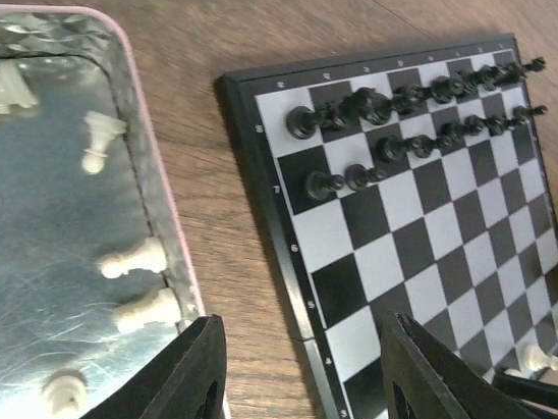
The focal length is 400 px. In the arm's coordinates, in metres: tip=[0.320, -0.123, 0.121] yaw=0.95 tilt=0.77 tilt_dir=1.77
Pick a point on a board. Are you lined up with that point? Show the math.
Board: pixel (421, 230)
Spot straight below the gripper: (199, 297)
Error right in the image ≈ 0.153 m
Error up in the image ≈ 0.026 m
Image right, in the arm's axes = (cos(yaw), sin(yaw)) = (cos(0.95), sin(0.95)) = (0.582, 0.813)
Image up, in the arm's axes = (-sin(yaw), cos(yaw)) = (-0.813, 0.582)
Move = error right · image right + error up · image up = 0.153 · (0.582, 0.813) + 0.026 · (-0.813, 0.582) = (0.068, 0.140) m
New position = tip + move = (0.320, -0.123) + (0.068, 0.140) = (0.388, 0.017) m
Distance to move = √(0.068² + 0.140²) = 0.156 m
Lined up (within 0.02 m)? 0.156 ≥ 0.02, so no
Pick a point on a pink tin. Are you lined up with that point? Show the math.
Pink tin: pixel (146, 149)
Spot straight below the gripper: (199, 297)
Error right in the image ≈ -0.022 m
Error up in the image ≈ 0.058 m
Image right, in the arm's axes = (cos(yaw), sin(yaw)) = (cos(0.95), sin(0.95)) = (0.582, 0.813)
Image up, in the arm's axes = (-sin(yaw), cos(yaw)) = (-0.813, 0.582)
Move = error right · image right + error up · image up = -0.022 · (0.582, 0.813) + 0.058 · (-0.813, 0.582) = (-0.060, 0.016) m
New position = tip + move = (0.320, -0.123) + (-0.060, 0.016) = (0.260, -0.107) m
Distance to move = √((-0.060)² + 0.016²) = 0.062 m
Lined up (within 0.02 m)? 0.062 ≥ 0.02, so no
